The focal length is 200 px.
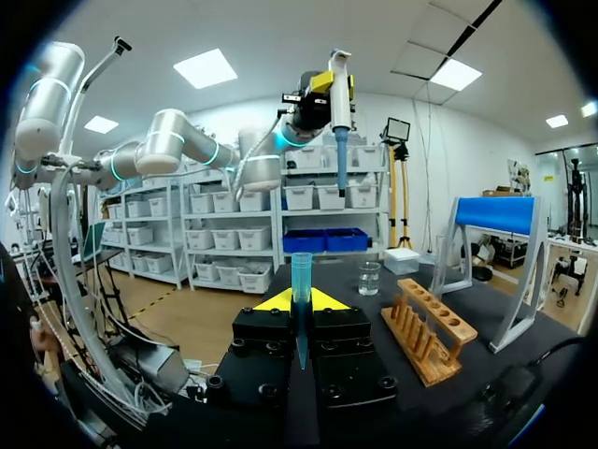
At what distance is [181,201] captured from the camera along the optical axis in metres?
2.057

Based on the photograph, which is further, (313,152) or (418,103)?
(418,103)

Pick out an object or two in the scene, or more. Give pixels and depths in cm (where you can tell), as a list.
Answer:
- rack (432,331)
- stand (495,215)
- beaker (371,277)
- pipette (338,104): 22.4 cm

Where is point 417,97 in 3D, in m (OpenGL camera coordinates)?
(1.752, 1.853, -2.237)

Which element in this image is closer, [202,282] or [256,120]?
[202,282]

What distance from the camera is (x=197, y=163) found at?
6.606 feet

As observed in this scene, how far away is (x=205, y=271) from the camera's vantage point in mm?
2150

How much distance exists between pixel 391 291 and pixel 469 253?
0.870 feet

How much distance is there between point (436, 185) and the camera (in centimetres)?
236.4

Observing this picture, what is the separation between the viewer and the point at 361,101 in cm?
236.1

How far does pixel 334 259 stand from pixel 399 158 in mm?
1403

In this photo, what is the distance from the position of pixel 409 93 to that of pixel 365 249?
2363 millimetres

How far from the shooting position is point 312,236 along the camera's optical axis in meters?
2.294

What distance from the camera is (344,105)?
224 millimetres

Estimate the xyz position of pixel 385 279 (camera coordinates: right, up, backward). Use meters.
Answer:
(0.280, -0.206, -0.608)

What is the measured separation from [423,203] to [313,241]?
1699 mm

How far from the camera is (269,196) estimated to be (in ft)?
7.228

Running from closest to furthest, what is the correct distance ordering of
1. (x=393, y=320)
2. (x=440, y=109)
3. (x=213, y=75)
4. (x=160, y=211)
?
(x=393, y=320) < (x=213, y=75) < (x=160, y=211) < (x=440, y=109)
